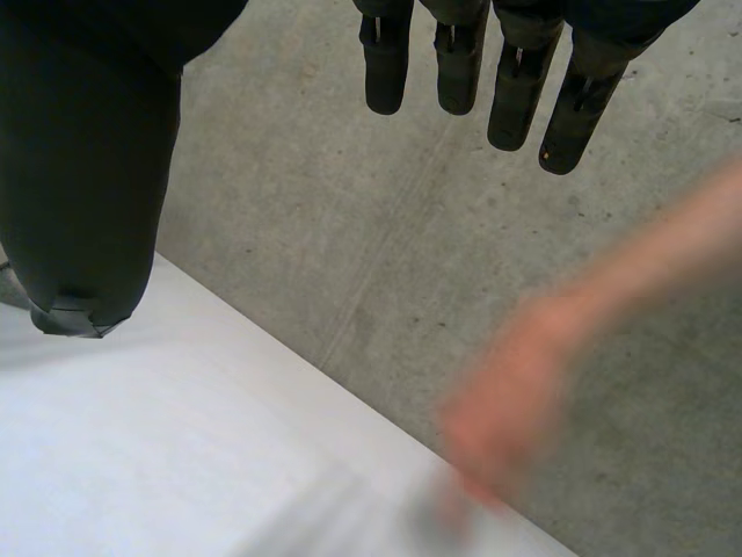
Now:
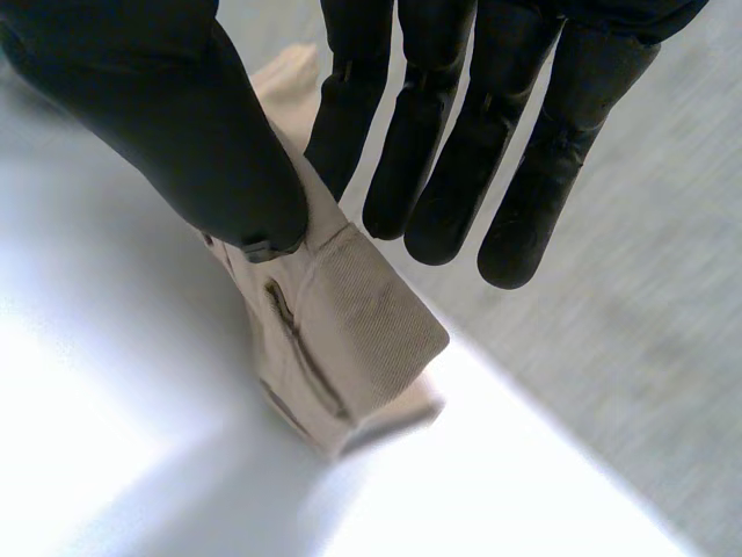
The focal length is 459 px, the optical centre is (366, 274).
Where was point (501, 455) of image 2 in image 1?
out of view
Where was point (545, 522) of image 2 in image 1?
out of view
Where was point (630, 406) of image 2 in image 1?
[591, 497]
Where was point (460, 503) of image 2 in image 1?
out of view
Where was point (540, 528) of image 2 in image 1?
out of view
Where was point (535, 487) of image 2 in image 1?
out of view
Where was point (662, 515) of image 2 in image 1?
out of view
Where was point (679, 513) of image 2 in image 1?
out of view
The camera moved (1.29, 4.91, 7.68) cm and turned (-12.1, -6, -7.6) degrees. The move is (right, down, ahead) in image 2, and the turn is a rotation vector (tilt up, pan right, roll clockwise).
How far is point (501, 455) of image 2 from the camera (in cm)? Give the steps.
Match in image 1: out of view, so can't triangulate
Estimated depth ~ 43.6 cm
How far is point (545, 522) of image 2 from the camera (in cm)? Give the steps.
Match in image 1: out of view, so can't triangulate
Estimated depth ~ 39.3 cm
